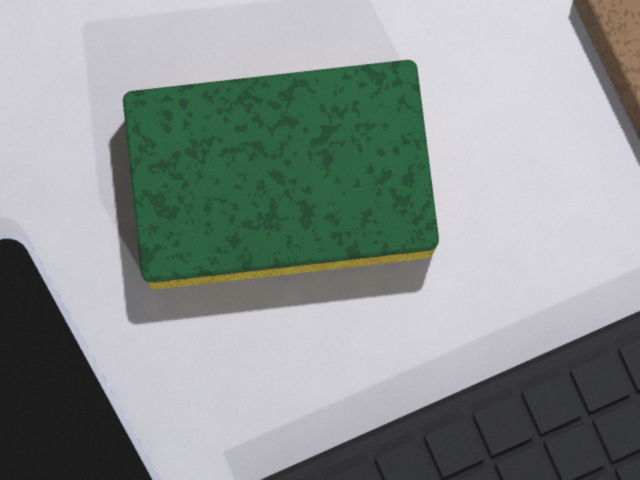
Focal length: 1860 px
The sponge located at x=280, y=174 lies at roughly 65.5 cm from the camera.
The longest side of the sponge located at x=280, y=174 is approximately 10.5 cm.
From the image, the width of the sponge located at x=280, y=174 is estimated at 7.1 cm.
